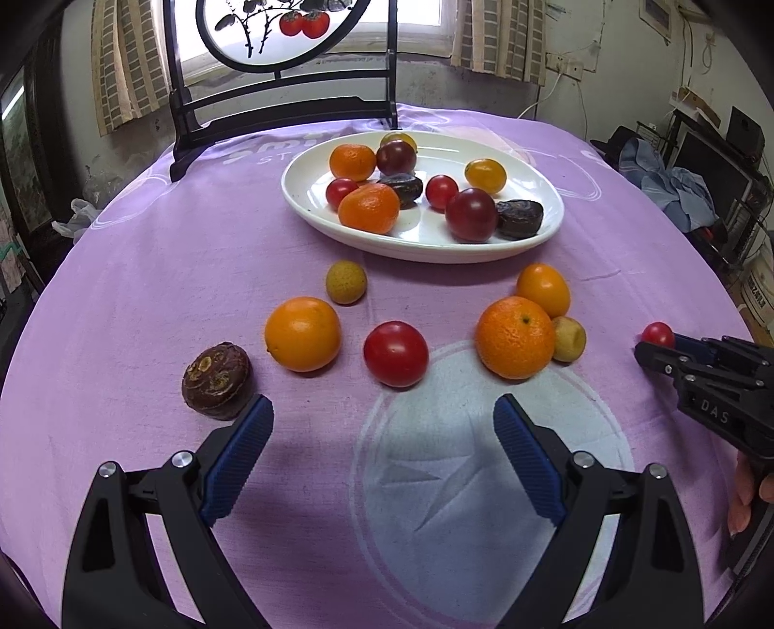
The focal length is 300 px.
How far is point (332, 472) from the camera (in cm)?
12.1
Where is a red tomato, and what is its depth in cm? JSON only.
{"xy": [395, 353], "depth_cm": 13.5}
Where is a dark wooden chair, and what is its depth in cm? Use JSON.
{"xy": [286, 112], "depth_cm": 36.4}
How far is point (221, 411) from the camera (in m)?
0.123
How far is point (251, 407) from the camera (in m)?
0.098
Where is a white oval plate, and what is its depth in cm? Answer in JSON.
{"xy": [547, 194], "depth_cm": 23.6}
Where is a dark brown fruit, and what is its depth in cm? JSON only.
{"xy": [216, 380], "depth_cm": 12.4}
